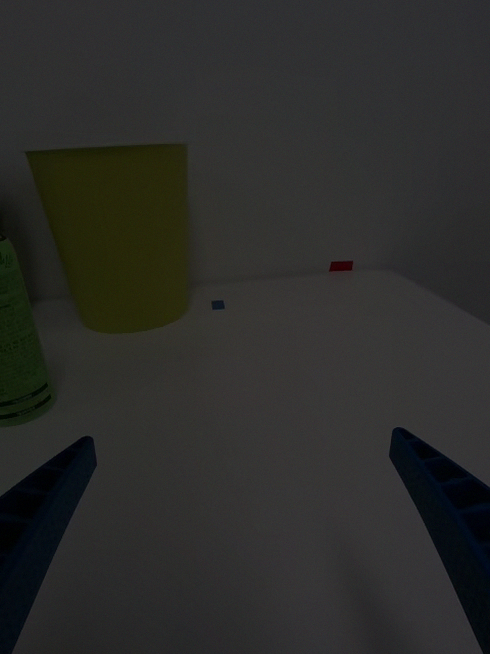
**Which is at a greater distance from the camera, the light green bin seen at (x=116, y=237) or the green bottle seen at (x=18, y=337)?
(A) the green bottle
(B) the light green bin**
(B) the light green bin

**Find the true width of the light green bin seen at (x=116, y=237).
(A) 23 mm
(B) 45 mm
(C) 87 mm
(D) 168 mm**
(D) 168 mm

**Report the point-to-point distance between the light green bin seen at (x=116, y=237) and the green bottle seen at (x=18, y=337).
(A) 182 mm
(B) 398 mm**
(A) 182 mm

